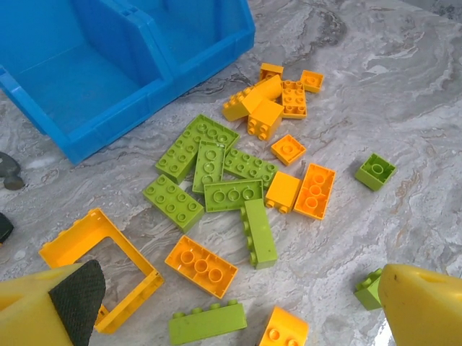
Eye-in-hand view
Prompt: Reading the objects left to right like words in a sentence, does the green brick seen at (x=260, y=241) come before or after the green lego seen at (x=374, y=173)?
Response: before

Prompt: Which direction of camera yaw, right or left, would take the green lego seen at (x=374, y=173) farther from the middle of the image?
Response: left

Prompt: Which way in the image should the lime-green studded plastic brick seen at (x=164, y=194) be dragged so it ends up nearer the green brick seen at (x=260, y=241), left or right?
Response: right

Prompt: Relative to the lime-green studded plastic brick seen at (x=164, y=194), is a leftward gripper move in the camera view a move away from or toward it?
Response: toward

